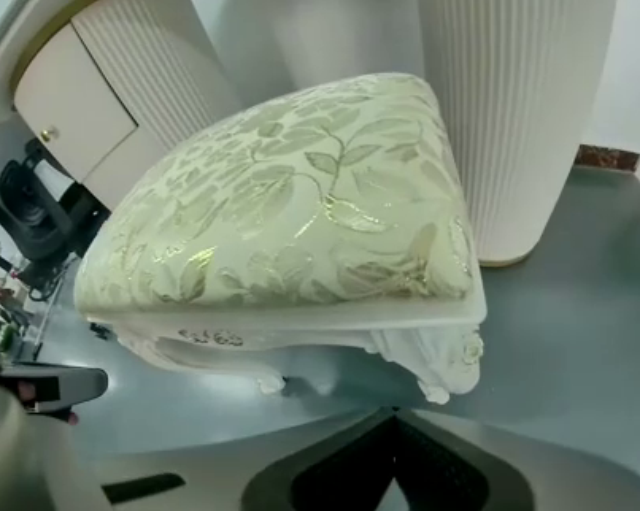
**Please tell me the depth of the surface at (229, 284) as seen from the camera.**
10.1 centimetres

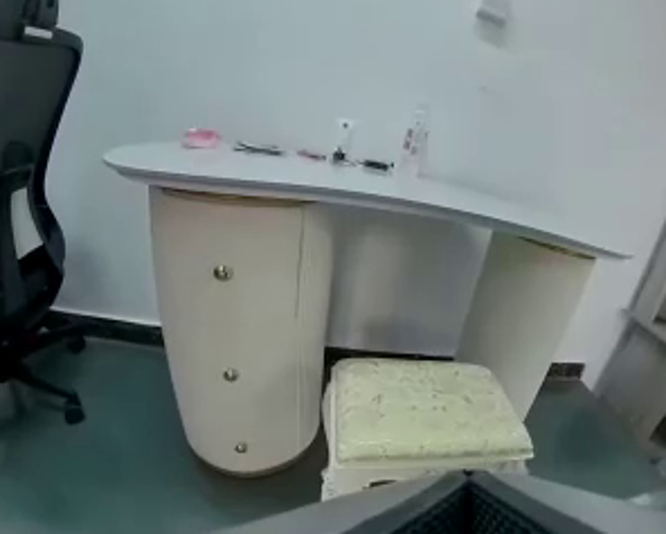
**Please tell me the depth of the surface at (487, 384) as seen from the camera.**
59.0 centimetres

